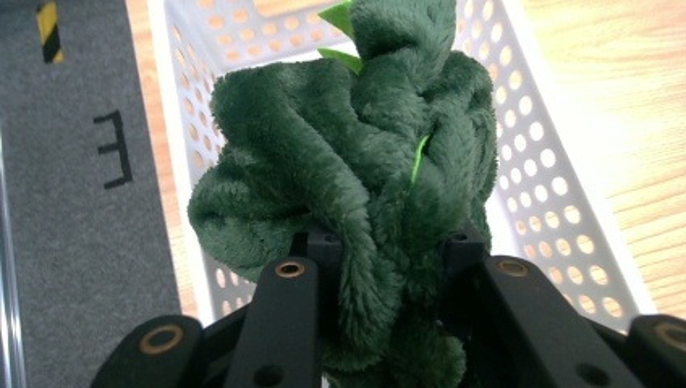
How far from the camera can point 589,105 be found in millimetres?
235

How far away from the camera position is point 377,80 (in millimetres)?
77

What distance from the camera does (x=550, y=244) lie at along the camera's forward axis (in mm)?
180

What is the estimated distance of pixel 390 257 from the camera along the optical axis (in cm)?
7.8

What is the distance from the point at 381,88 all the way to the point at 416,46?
0.013 meters

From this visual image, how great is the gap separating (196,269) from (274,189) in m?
0.076

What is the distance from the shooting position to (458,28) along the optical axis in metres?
0.215

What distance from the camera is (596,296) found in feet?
0.518

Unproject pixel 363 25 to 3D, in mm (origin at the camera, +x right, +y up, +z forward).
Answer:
(5, 40, 82)

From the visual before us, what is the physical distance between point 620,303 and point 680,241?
4.55 inches

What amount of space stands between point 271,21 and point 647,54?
25.8 cm

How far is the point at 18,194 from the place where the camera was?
34.38 inches

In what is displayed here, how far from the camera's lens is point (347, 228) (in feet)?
0.252

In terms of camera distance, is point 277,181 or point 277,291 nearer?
point 277,291

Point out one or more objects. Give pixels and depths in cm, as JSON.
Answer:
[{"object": "dark green plush toy", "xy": [356, 162], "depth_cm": 7.6}, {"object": "white perforated basket", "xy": [549, 186], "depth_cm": 16.9}]

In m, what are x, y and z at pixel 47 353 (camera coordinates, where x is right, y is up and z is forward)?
(-0.674, -0.368, 0.798)

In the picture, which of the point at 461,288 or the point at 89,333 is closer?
the point at 461,288

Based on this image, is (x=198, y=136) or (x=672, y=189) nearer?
(x=198, y=136)
